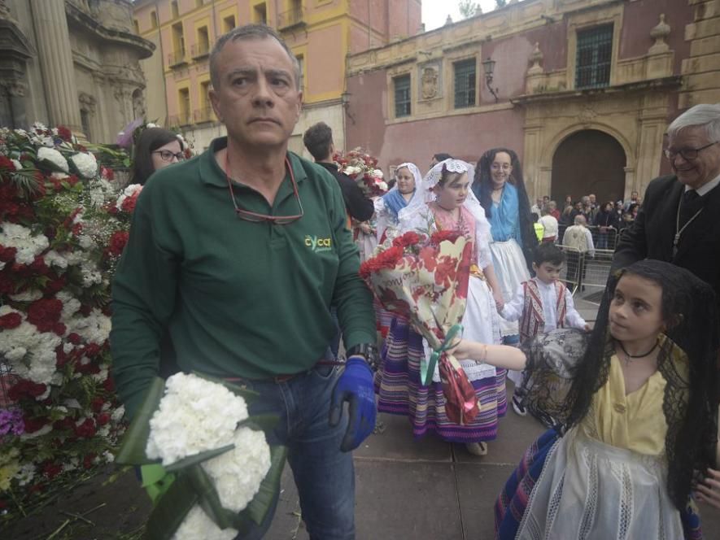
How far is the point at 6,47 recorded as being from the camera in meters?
7.00

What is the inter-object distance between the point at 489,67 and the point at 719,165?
1520cm

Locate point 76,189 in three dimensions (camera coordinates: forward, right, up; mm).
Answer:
(2562, -1713, 486)

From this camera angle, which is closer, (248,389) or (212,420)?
(212,420)

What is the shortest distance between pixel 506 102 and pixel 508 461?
16.4 m

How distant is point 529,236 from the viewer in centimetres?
433

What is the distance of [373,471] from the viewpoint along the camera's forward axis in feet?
9.09

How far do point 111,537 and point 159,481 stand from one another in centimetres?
181

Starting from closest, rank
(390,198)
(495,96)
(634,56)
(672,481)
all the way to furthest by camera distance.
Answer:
(672,481), (390,198), (634,56), (495,96)

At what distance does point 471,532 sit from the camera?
226 cm

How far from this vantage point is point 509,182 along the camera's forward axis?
4.26 metres

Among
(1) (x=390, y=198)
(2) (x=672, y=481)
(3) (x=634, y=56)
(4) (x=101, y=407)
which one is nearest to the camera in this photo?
(2) (x=672, y=481)

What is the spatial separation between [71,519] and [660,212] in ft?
12.9

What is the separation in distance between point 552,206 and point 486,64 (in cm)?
656

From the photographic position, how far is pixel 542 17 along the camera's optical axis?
14890 millimetres

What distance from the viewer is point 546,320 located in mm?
3668

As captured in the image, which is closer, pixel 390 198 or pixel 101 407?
pixel 101 407

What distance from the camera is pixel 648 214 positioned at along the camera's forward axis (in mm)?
2649

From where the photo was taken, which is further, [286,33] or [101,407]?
[286,33]

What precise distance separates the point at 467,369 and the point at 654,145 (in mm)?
14530

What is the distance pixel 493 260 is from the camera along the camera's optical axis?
4.25 m

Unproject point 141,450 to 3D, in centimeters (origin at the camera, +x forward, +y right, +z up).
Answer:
(98, -51, -42)

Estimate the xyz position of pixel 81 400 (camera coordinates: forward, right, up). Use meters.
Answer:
(2.73, -1.79, -0.84)
